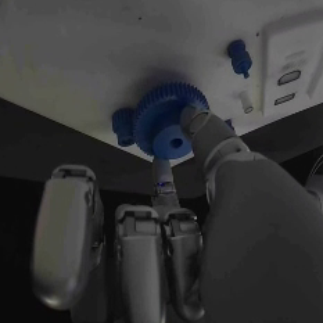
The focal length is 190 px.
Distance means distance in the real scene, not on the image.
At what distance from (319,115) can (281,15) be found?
26.0 centimetres

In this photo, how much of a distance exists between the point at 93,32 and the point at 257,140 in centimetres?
29.5

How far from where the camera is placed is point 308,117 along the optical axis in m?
0.25

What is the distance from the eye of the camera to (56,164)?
0.20 meters

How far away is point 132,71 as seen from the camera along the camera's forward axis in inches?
4.81

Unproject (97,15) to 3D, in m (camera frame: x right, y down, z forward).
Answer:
(-0.035, -0.058, 0.084)

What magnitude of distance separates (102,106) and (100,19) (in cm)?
6.3

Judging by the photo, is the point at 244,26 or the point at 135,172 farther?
the point at 135,172

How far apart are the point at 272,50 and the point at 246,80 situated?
0.04 metres

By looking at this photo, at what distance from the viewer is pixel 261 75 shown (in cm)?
14.4

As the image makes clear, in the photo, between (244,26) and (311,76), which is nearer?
(244,26)

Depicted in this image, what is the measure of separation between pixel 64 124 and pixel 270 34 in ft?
0.54

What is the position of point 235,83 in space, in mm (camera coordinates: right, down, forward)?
(63, -58, 154)

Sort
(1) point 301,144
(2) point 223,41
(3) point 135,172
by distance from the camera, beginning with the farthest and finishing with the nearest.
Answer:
(1) point 301,144, (3) point 135,172, (2) point 223,41

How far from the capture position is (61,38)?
8.8cm

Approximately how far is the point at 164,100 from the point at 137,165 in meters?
0.15

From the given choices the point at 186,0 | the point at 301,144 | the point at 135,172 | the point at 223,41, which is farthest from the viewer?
the point at 301,144

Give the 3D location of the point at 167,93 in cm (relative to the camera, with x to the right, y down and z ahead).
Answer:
(0.3, -3.9, 13.1)

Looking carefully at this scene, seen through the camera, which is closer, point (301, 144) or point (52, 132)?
point (52, 132)

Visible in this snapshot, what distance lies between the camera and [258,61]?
0.13m

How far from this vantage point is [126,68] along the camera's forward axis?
4.68 inches

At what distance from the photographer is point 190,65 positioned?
129mm

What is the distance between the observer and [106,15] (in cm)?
8.5
